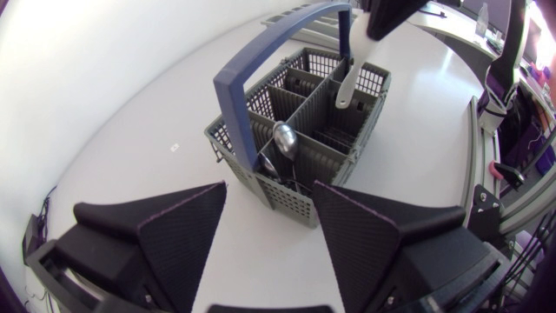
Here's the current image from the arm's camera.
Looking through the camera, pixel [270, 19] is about 60.1 cm away.
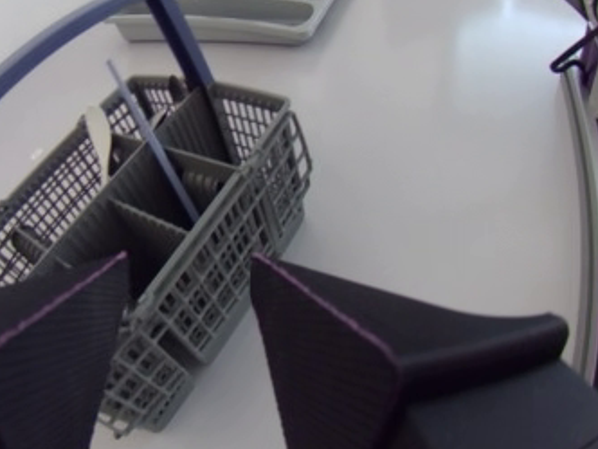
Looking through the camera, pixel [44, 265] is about 20.0 cm away.
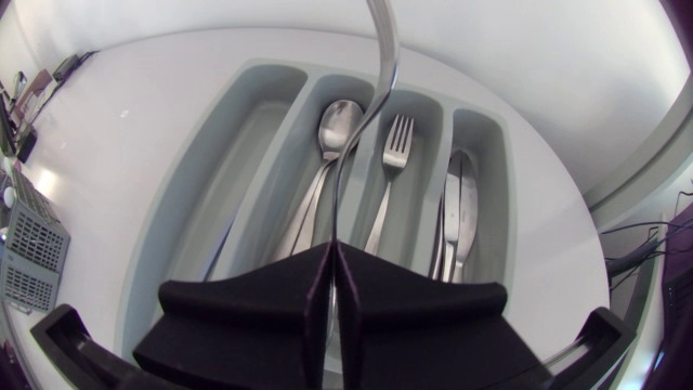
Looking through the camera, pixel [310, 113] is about 22.3 cm away.
